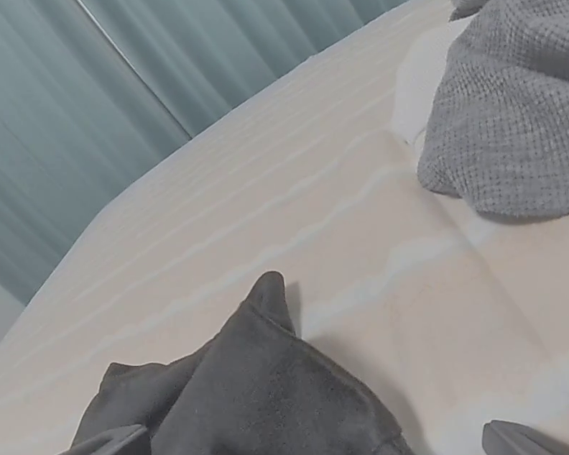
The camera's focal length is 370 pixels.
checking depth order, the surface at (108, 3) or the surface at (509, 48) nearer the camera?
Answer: The surface at (509, 48) is the nearer one.
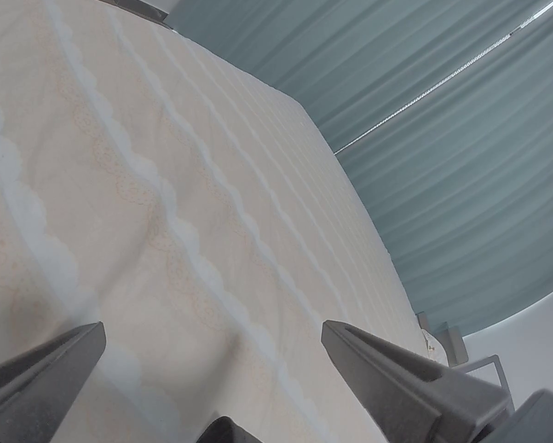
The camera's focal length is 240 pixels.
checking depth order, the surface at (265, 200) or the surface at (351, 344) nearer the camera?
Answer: The surface at (351, 344) is the nearer one.
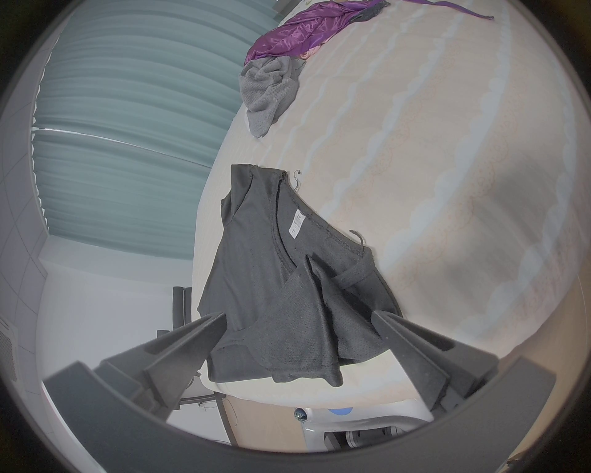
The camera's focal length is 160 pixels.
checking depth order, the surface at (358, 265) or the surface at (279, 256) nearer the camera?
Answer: The surface at (358, 265) is the nearer one.
